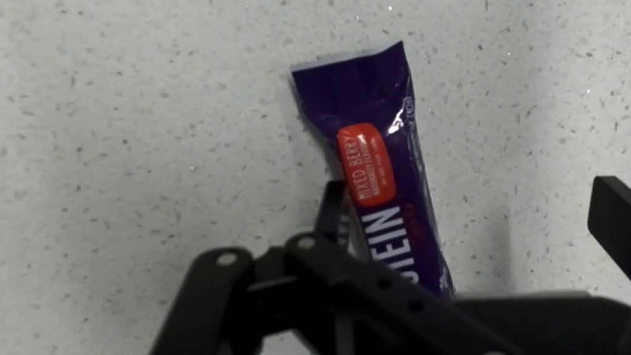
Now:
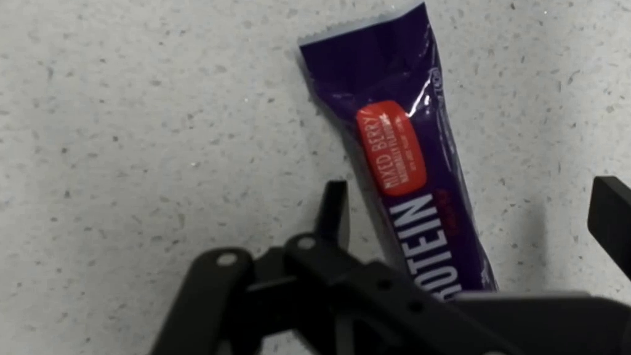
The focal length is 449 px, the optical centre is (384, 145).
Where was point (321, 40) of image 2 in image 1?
[311, 68]
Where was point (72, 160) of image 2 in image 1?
[85, 158]
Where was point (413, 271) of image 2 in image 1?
hidden
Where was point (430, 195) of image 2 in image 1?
[397, 208]
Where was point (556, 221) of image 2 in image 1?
[511, 237]
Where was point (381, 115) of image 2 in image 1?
[359, 136]
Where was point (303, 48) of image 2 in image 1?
[295, 74]
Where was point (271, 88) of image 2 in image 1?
[265, 106]
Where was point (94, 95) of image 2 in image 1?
[109, 102]
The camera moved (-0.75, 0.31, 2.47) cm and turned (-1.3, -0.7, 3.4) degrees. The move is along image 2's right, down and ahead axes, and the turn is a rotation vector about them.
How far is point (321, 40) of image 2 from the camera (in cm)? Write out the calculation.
In image 1: (311, 68)
Lens distortion: small
With the camera's turn undone = (311, 68) rotated by (1.3, 0.7, -3.4) degrees = (312, 62)
Shift in y = 62 - 40 = 22 px
Pixels from centre = 62 - 145 = -83 px
Depth = (focal length * move down - pixels from centre * move ahead) / shift = (449 * 0.31 - (-83) * 2.47) / 22 = (139.19 - (-205.01)) / 22 = 344.2 / 22 = 15.6 cm
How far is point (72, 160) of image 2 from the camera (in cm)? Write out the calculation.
In image 1: (85, 158)
Lens distortion: small
With the camera's turn undone = (85, 158) rotated by (1.3, 0.7, -3.4) degrees = (94, 165)
Shift in x = 94 - 72 = 22 px
Pixels from centre = 94 - 384 = -290 px
Depth = (focal length * move right - pixels from centre * move ahead) / shift = (449 * (-0.75) - (-290) * 2.47) / 22 = (-336.75 - (-716.3)) / 22 = 379.55 / 22 = 17.3 cm
